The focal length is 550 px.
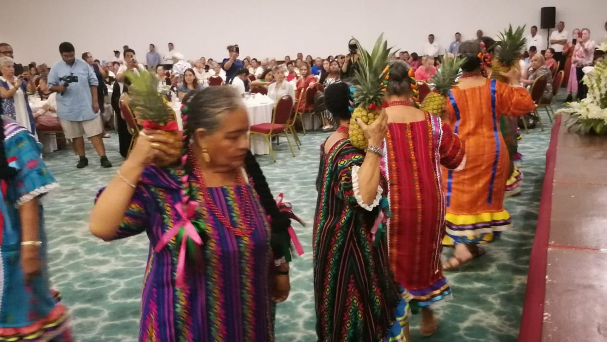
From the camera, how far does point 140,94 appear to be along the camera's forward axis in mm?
1368

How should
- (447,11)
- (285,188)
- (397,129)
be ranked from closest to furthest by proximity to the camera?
(397,129)
(285,188)
(447,11)

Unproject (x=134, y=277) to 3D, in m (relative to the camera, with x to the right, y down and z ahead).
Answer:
(-1.14, 0.71, 3.70)

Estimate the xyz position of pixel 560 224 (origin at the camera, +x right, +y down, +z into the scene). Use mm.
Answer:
(1015, 211, 2174)

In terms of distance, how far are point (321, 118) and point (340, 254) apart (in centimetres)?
752

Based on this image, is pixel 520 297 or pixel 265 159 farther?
pixel 265 159

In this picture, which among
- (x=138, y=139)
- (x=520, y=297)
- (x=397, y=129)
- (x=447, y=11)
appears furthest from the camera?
(x=447, y=11)

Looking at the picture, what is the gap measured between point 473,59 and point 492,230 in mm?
1105

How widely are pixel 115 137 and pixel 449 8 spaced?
11188 mm

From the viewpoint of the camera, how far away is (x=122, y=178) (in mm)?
1347

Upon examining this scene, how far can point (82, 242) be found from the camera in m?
4.45

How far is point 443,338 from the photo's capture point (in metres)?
2.79

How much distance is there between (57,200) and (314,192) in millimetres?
2633

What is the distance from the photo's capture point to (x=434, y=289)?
2590 mm

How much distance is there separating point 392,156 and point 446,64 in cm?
76

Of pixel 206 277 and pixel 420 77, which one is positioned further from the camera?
pixel 420 77

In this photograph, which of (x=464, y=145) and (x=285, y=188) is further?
(x=285, y=188)

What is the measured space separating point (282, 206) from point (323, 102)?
25.8 inches

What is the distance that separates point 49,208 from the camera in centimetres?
538

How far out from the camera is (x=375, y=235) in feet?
6.86

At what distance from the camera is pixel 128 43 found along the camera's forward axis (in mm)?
19047

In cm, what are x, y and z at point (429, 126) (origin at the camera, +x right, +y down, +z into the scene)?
(56, -20, 245)

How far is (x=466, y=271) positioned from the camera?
3584 millimetres
